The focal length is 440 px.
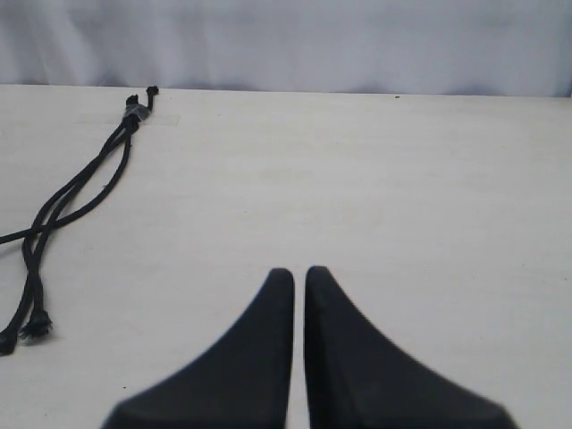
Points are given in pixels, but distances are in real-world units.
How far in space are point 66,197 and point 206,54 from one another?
0.325 metres

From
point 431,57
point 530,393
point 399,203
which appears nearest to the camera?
point 530,393

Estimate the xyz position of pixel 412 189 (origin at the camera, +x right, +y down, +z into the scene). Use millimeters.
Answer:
(142, -7, 492)

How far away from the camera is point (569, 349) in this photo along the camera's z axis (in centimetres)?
32.7

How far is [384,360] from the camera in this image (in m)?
0.072

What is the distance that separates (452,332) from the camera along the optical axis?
0.338 metres

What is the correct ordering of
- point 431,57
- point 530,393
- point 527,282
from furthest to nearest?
point 431,57
point 527,282
point 530,393

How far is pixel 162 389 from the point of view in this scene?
2.41 inches

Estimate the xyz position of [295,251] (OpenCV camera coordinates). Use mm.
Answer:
(10, 51, 407)

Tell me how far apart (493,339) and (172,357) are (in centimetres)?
23.8

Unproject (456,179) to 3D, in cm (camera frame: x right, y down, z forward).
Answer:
(19.8, -2.0, 51.1)

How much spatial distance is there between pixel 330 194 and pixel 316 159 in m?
0.074

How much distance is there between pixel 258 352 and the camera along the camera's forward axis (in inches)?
2.91

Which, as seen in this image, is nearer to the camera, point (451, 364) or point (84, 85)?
point (451, 364)

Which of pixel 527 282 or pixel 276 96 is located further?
pixel 276 96

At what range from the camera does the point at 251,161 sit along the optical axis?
0.536 m

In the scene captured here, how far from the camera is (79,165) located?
1.714ft

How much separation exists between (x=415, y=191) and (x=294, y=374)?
263mm

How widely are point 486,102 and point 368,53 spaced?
0.655 ft

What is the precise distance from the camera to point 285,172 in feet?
1.701

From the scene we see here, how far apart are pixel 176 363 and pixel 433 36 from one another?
56.8cm

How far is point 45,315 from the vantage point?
331 mm

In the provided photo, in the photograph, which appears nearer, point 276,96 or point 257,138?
point 257,138
